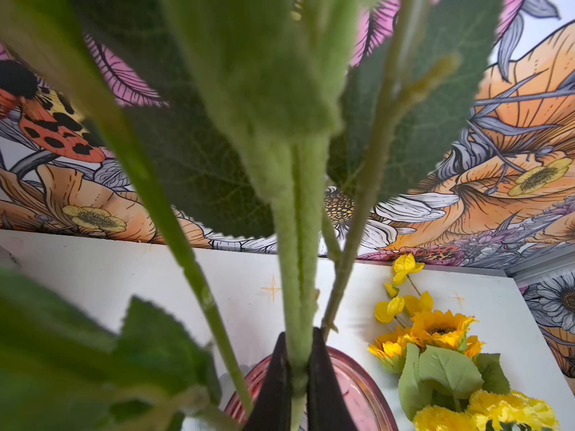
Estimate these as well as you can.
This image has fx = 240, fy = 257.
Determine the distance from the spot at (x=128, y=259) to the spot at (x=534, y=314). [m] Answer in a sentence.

The spot at (x=128, y=259) and the spot at (x=534, y=314) sit about 0.835 m from each other.

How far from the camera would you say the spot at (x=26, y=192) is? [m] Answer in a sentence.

The distance from the camera to the spot at (x=26, y=192) is 0.260 m.

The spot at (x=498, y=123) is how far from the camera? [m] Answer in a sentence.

From the lens, the spot at (x=498, y=123) is about 0.210 m away.

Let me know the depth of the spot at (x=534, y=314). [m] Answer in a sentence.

Along the camera's viewing axis, the spot at (x=534, y=314) is 0.544 m out.

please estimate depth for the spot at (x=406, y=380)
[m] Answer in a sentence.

The scene depth at the spot at (x=406, y=380) is 0.302 m.

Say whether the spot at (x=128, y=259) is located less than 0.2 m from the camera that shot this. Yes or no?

no

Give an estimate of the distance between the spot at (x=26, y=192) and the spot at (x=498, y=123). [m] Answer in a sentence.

Taking depth into account, the spot at (x=26, y=192) and the spot at (x=498, y=123) are 0.465 m apart.

